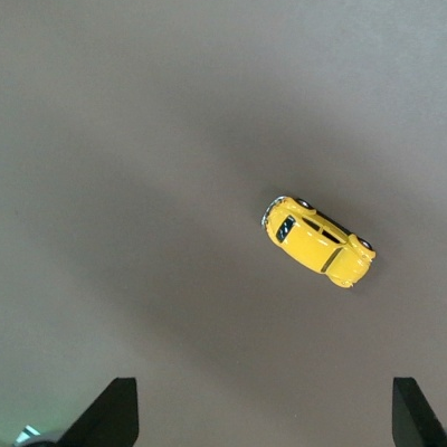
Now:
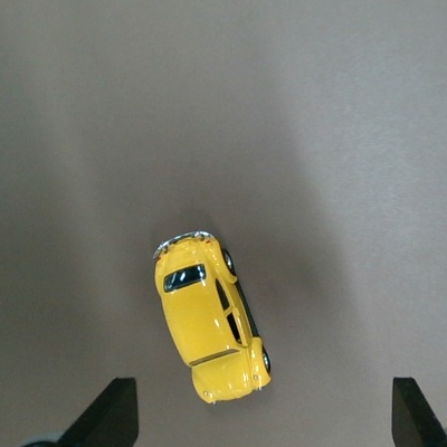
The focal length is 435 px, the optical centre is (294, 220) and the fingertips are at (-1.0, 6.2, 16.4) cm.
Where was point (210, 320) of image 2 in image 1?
[315, 241]
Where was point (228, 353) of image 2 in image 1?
[338, 252]
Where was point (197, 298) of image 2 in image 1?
[300, 234]
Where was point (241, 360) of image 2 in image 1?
[349, 252]
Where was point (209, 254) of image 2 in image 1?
[289, 207]
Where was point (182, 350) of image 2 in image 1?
[312, 267]
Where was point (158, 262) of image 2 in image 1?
[267, 230]
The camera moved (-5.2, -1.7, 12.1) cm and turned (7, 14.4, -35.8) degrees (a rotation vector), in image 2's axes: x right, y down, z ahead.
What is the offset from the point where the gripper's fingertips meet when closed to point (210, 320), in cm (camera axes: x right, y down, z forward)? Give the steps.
Same point in image 1: (315, 241)
Lens distortion: small
Without the rotation = (315, 241) rotated by (-7, -14.4, 35.8) degrees = (177, 267)
Shift in y = 267 - 320 = -53 px
Pixels from centre = 267 - 220 = 47 px
Depth = (focal length * move down - pixels from centre * move ahead) / shift = (435 * (-1.7) - 47 * 12.1) / (-53) = (-739.5 - 568.7) / (-53) = -1308.2 / (-53) = 24.7 cm
Right of the camera = (x - centre x) * depth / focal length = (210 - 294) * 24.7 / 435 = -4.8 cm
Down from the camera = (y - centre y) * depth / focal length = (320 - 220) * 24.7 / 435 = 5.7 cm
From the fingertips = (right, down, depth) - fingertips = (-4.8, 5.7, 24.7) - (-1.0, 6.2, 16.4) = (-3.8, -0.5, 8.3) cm
Would the fingertips close on that exact spot? no
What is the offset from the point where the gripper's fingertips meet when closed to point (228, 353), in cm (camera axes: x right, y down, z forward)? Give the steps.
Same point in image 1: (338, 252)
Lens distortion: small
Without the rotation = (338, 252) rotated by (-7, -14.4, 35.8) degrees = (190, 290)
Shift in y = 290 - 353 = -63 px
Pixels from centre = 290 - 220 = 70 px
Depth = (focal length * move down - pixels from centre * move ahead) / shift = (435 * (-1.7) - 70 * 12.1) / (-63) = (-739.5 - 847) / (-63) = -1586.5 / (-63) = 25.2 cm
Right of the camera = (x - centre x) * depth / focal length = (228 - 294) * 25.2 / 435 = -3.8 cm
Down from the camera = (y - centre y) * depth / focal length = (353 - 220) * 25.2 / 435 = 7.7 cm
From the fingertips = (right, down, depth) - fingertips = (-3.8, 7.7, 25.2) - (-1.0, 6.2, 16.4) = (-2.8, 1.5, 8.8) cm
Would the fingertips close on that exact spot? no
